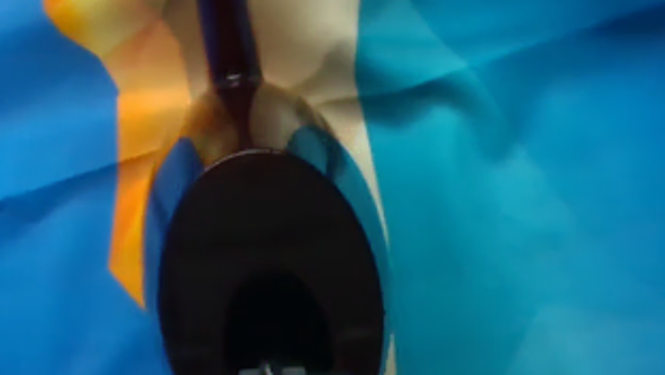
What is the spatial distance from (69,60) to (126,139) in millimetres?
46

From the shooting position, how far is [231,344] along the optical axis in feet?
1.045

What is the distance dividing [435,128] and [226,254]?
183mm

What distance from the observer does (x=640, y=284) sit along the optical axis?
47.2cm

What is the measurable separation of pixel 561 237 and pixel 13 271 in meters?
0.259

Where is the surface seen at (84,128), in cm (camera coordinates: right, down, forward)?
(-11.7, -2.8, 45.0)

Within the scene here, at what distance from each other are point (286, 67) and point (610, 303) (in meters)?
0.191

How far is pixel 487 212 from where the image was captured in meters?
0.466

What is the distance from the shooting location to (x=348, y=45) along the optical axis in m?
0.450

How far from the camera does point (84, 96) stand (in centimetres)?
45.0

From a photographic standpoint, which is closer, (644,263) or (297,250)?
(297,250)

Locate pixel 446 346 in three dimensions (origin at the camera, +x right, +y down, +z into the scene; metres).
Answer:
(0.054, 0.075, 0.465)

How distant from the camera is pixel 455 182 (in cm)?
46.5

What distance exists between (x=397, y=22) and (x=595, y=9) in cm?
9.7

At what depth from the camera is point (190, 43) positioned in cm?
45.2

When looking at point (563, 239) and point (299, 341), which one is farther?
point (563, 239)

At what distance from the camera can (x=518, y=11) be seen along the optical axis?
0.463m

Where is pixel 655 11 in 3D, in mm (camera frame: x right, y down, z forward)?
(156, -85, 470)

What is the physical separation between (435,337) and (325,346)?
0.519 ft

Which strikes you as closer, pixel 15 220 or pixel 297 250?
pixel 297 250

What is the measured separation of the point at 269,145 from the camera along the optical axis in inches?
11.91
